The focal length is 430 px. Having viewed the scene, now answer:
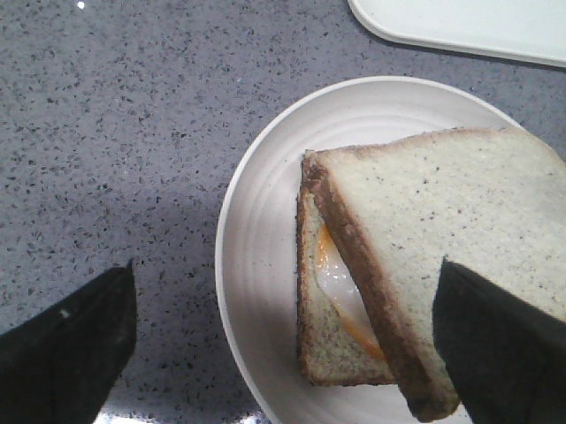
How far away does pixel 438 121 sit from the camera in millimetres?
248

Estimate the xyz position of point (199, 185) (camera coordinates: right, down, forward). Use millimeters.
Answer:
(-43, -3, 221)

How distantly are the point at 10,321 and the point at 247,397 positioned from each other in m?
0.107

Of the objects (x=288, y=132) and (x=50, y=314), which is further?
(x=288, y=132)

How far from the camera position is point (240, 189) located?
0.202m

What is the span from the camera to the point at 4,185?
20.2 cm

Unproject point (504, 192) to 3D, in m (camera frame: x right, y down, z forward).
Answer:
(0.102, 0.000, 0.202)

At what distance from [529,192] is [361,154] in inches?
3.29

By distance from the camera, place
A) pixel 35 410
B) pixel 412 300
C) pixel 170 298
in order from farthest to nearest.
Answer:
pixel 170 298
pixel 412 300
pixel 35 410

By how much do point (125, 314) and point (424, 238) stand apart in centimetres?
12.4

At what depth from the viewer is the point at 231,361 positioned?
0.199m

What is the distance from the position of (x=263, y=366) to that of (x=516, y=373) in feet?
0.420

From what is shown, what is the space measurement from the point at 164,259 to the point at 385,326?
0.106 m

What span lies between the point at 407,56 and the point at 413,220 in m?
0.137

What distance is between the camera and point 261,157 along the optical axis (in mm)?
211

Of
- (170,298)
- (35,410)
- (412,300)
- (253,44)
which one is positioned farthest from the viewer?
(253,44)

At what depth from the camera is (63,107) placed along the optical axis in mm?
219

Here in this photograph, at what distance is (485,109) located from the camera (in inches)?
9.43

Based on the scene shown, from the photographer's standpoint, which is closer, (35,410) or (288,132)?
(35,410)

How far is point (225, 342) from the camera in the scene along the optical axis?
201 millimetres

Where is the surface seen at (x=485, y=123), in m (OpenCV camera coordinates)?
(0.112, -0.039, 0.243)

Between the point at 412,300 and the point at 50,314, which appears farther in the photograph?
the point at 412,300

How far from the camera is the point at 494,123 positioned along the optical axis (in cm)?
24.1
